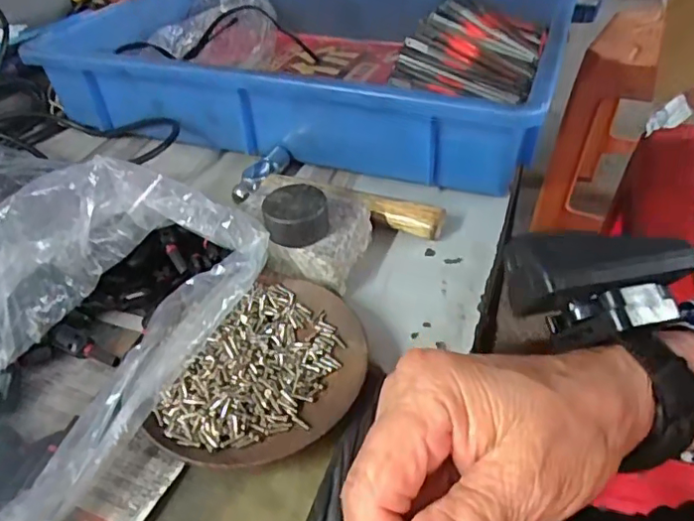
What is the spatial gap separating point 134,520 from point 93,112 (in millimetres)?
375

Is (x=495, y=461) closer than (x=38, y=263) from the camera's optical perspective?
Yes

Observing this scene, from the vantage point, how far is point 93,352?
0.30 m

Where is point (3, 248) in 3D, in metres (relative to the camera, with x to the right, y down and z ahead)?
(-0.169, -0.006, 0.275)

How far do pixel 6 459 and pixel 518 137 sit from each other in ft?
1.10

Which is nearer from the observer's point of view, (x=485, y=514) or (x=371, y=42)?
(x=485, y=514)

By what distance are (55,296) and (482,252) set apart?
253 mm

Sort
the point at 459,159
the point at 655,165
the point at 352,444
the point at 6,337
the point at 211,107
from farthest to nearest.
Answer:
1. the point at 655,165
2. the point at 211,107
3. the point at 459,159
4. the point at 6,337
5. the point at 352,444

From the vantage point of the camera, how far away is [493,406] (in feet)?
0.60

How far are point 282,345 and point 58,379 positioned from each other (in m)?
0.12

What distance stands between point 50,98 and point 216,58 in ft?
0.55

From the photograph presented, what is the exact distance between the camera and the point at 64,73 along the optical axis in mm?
471

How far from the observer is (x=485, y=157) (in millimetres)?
393

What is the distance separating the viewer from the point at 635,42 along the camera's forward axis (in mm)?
1102

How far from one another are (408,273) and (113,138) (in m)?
0.31

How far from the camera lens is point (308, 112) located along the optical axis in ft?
1.36

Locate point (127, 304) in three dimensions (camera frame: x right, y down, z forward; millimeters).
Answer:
(-129, 26, 334)

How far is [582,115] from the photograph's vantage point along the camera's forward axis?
1139 mm

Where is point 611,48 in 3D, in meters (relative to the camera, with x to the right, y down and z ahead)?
(0.503, -0.405, 1.085)

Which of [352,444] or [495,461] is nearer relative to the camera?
[495,461]

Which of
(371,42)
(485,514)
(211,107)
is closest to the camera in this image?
(485,514)

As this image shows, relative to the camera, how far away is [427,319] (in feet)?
1.07

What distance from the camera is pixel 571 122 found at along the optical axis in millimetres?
1154
